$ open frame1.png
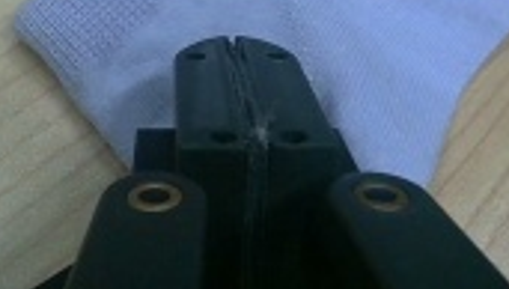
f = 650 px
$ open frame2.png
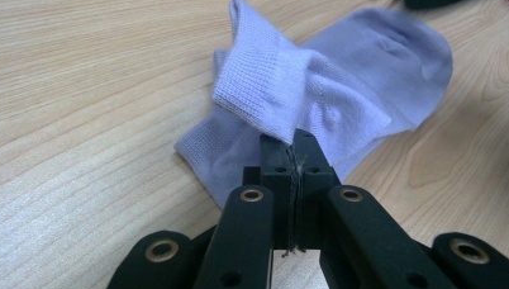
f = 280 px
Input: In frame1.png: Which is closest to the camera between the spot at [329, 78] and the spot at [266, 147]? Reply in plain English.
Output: Out of the spot at [329, 78] and the spot at [266, 147], closest to the camera is the spot at [266, 147].
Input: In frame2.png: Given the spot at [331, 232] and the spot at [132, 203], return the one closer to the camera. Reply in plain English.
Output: Out of the spot at [331, 232] and the spot at [132, 203], closest to the camera is the spot at [331, 232].
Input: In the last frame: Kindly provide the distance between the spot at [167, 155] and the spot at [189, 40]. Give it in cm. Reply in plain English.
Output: The segment joining the spot at [167, 155] and the spot at [189, 40] has a length of 8 centimeters.
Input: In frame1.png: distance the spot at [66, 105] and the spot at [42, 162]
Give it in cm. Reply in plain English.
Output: The direct distance between the spot at [66, 105] and the spot at [42, 162] works out to 1 centimeter.
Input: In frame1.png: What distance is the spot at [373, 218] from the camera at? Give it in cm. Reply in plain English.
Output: The camera's distance to the spot at [373, 218] comes out to 7 centimeters.
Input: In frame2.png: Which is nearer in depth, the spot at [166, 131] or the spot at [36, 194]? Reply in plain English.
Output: Measured from the camera, the closer of the spot at [166, 131] and the spot at [36, 194] is the spot at [36, 194].
